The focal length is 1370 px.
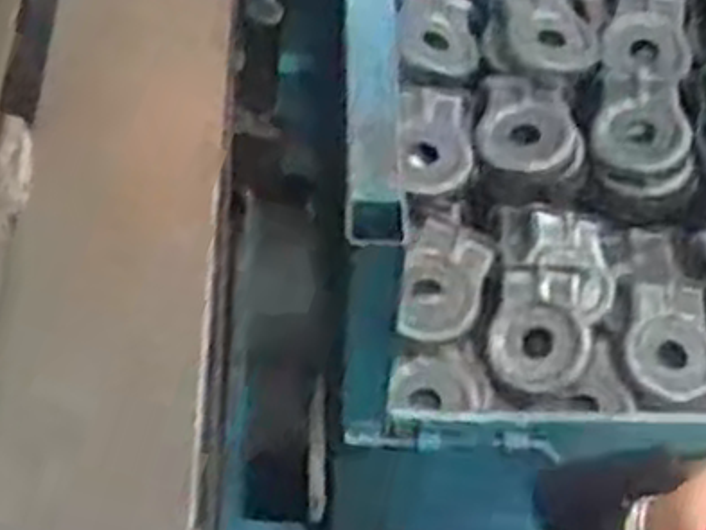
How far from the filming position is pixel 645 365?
121.2 centimetres

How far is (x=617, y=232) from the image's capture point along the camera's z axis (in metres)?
1.260

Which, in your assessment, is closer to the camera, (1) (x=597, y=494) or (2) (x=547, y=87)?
(1) (x=597, y=494)

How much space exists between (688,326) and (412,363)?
9.80 inches

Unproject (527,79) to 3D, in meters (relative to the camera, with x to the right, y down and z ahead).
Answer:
(0.166, -0.177, 1.307)

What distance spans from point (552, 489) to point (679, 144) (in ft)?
2.301

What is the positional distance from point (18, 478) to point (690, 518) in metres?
0.385

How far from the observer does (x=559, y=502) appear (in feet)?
1.982

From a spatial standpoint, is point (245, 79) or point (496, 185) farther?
point (496, 185)

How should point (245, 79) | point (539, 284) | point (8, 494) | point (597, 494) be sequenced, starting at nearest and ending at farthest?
1. point (597, 494)
2. point (8, 494)
3. point (245, 79)
4. point (539, 284)

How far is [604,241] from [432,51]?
248 millimetres

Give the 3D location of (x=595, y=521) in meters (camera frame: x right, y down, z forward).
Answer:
(0.105, 0.111, 0.591)

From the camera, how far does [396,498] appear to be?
1.100 meters

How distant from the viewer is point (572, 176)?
4.102 feet

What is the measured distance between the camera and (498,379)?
1213 millimetres

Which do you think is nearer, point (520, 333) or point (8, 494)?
point (8, 494)

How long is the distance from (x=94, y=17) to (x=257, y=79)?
0.422 feet

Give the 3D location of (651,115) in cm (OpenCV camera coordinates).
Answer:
(27.6, -13.8, 126.2)

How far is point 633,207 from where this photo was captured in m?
1.253

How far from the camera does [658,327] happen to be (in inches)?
47.77

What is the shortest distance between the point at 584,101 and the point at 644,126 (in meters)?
0.071

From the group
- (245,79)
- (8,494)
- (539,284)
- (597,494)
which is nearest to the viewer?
(597,494)

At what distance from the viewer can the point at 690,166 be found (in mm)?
1241
